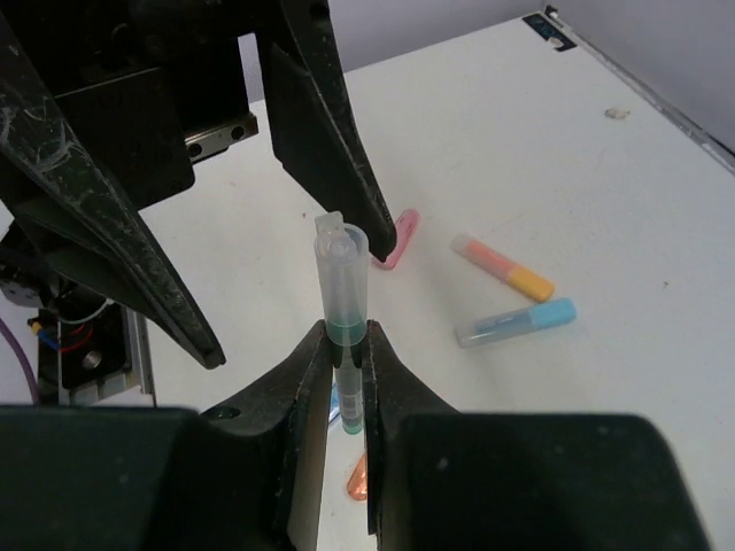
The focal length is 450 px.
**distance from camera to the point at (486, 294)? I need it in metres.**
Approximately 0.477 metres.

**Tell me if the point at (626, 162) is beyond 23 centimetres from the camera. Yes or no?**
yes

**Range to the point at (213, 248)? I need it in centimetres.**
54.6 centimetres.

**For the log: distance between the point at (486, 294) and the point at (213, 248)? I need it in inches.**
They're about 12.8 inches apart.

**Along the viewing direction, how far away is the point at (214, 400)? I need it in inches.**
The point at (214, 400) sits about 17.5 inches away.

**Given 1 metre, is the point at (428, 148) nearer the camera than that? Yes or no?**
yes

